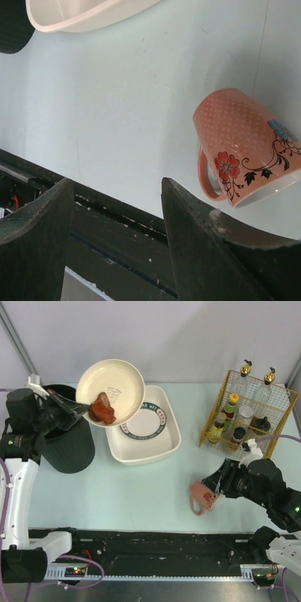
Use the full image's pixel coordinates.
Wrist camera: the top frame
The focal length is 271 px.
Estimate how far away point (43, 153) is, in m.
0.522
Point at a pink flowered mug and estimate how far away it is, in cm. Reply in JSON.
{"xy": [251, 147], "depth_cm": 22.3}
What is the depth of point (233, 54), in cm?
30.4
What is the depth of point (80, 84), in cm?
45.6
